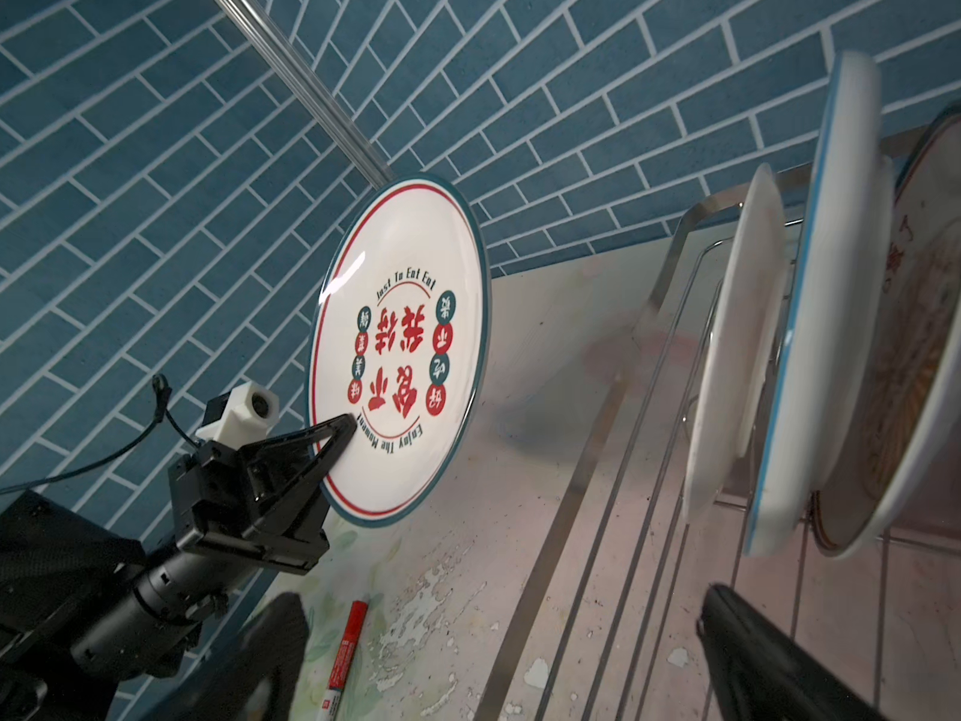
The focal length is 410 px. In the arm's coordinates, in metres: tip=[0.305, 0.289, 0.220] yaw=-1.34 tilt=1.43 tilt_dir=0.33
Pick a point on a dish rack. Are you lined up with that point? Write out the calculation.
Dish rack: at (905, 617)
Where the gripper would land if lowered vertically: below the image
Error right in the image ~ 0.099 m
Error up in the image ~ 0.046 m
Image right, in the arm's axes = (cos(yaw), sin(yaw)) = (cos(-1.34), sin(-1.34)) = (0.229, -0.973)
Image up, in the arm's axes = (-sin(yaw), cos(yaw)) = (0.973, 0.229)
Move = error right * image right + error up * image up = 0.099 * (0.229, -0.973) + 0.046 * (0.973, 0.229) = (0.067, -0.086) m
New position = tip + move = (0.305, 0.289) + (0.067, -0.086) = (0.372, 0.203) m
Length of the move = sqrt(0.067**2 + (-0.086)**2) = 0.109 m
Lined up (within 0.02 m)? 0.109 >= 0.02, so no
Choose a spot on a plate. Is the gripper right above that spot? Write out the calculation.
Plate: at (400, 334)
Where the gripper would land if lowered vertically: below the image
Error right in the image ~ -0.070 m
Error up in the image ~ 0.181 m
Image right, in the arm's axes = (cos(yaw), sin(yaw)) = (cos(-1.34), sin(-1.34)) = (0.229, -0.973)
Image up, in the arm's axes = (-sin(yaw), cos(yaw)) = (0.973, 0.229)
Move = error right * image right + error up * image up = -0.070 * (0.229, -0.973) + 0.181 * (0.973, 0.229) = (0.160, 0.110) m
New position = tip + move = (0.305, 0.289) + (0.160, 0.110) = (0.465, 0.399) m
Length of the move = sqrt(0.160**2 + 0.110**2) = 0.194 m
Lined up (within 0.02 m)? 0.194 >= 0.02, so no
